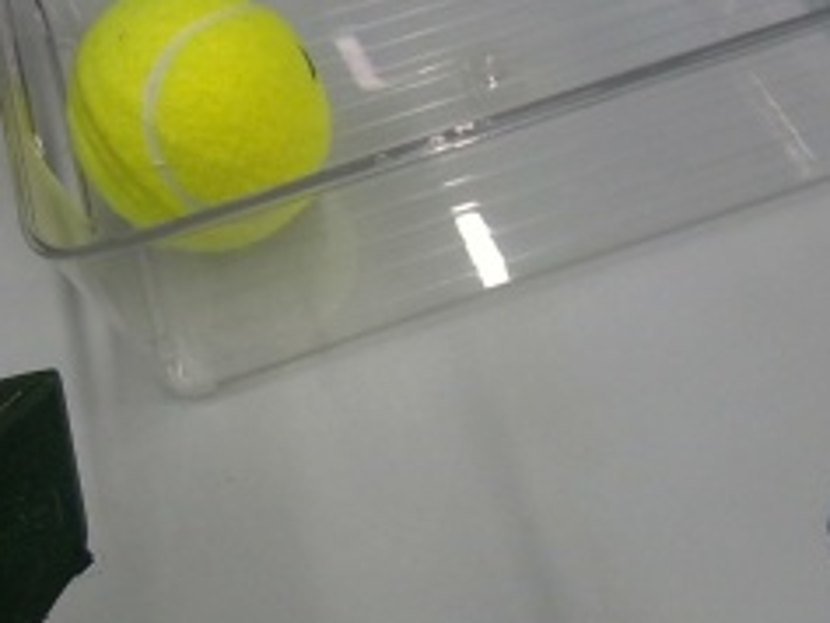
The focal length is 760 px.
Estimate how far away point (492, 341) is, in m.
0.220
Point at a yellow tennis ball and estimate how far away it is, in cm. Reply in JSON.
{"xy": [197, 103], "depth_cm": 18.0}
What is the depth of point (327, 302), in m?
0.227
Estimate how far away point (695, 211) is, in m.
0.233
